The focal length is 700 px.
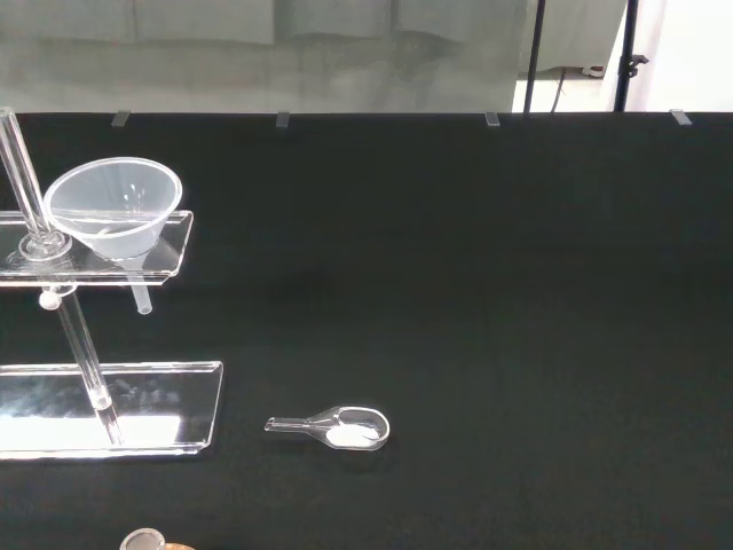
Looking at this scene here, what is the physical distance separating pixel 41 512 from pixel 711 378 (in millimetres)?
598

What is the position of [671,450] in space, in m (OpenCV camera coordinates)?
(0.259, 0.150, 0.606)

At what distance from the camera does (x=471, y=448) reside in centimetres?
60.1

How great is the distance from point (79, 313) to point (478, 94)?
0.988m

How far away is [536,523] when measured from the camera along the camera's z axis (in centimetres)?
55.0

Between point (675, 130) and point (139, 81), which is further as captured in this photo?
point (139, 81)

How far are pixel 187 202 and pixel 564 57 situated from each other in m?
1.149

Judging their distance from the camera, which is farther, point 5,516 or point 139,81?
point 139,81

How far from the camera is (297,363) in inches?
26.42

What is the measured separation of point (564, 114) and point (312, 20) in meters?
0.472

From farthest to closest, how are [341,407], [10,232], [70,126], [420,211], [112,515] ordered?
1. [70,126]
2. [420,211]
3. [341,407]
4. [112,515]
5. [10,232]

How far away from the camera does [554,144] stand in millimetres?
1003

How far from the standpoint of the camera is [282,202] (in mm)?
879

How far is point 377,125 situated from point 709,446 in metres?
0.631

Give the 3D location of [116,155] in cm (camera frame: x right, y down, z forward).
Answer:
(-34.3, -16.4, 95.5)

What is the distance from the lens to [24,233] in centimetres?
50.9

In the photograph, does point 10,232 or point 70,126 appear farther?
point 70,126

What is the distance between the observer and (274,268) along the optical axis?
0.779 metres

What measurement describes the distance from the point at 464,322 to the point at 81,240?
0.389m

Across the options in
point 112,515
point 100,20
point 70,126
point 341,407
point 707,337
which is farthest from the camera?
point 100,20

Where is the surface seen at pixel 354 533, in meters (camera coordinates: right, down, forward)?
(-0.012, 0.198, 0.540)

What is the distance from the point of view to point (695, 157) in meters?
0.983

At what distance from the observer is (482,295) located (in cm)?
75.3
